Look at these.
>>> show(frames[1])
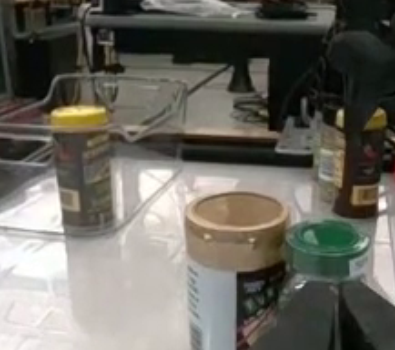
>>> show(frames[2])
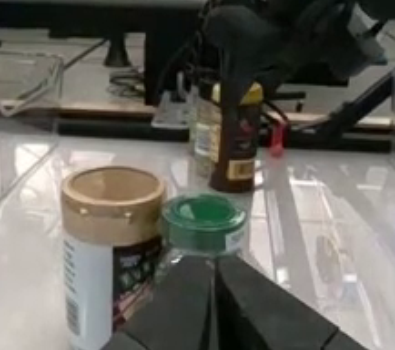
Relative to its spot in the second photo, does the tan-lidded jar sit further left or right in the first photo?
right
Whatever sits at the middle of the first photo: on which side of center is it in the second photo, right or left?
left
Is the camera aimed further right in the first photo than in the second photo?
no
